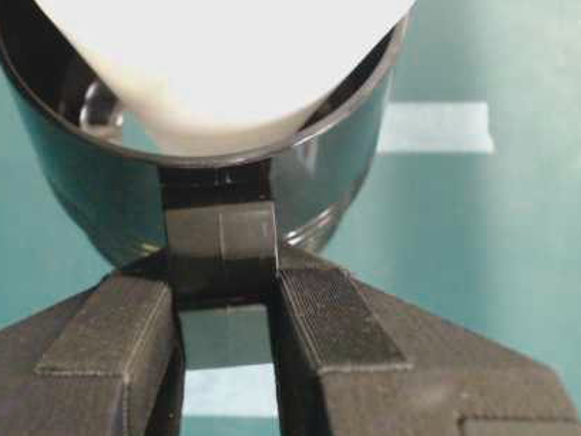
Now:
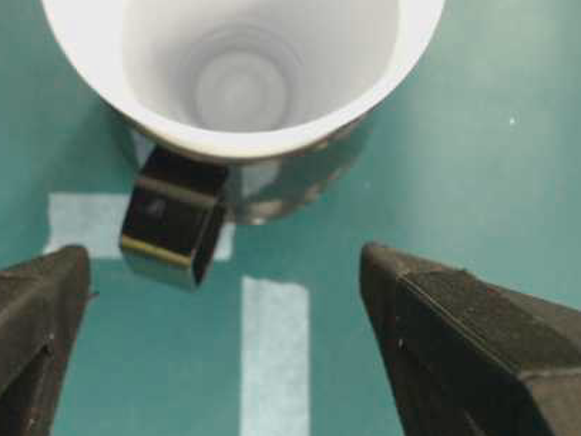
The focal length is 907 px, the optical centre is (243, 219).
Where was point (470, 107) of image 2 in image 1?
[545, 273]
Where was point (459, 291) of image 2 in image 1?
on the gripper
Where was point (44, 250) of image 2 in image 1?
hidden
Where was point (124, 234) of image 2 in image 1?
moved
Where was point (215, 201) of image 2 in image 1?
moved
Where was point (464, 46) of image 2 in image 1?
[538, 217]
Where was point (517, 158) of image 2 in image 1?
out of view
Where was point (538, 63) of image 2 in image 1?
out of view
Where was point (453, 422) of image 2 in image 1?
on the gripper
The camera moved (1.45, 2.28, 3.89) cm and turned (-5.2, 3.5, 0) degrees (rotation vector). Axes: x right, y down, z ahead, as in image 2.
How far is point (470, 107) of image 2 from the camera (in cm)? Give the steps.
Match in image 1: (545, 273)
Lens distortion: small
With the camera's turn undone = (545, 273) rotated by (5.2, -3.5, 0) degrees = (484, 190)
Parallax in y = 190 − 107 = 83 px
Pixels from centre = 190 − 219 = -29 px
Depth = (focal length × move down − pixels from centre × move ahead) ÷ parallax = (907 × 2.28 − (-29) × 3.89) ÷ 83 = (2067.96 − (-112.81)) ÷ 83 = 2180.77 ÷ 83 = 26.3 cm
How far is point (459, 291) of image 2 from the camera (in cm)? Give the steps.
Match in image 1: it moves with the camera, so can't triangulate
Estimated depth ≈ 11.6 cm
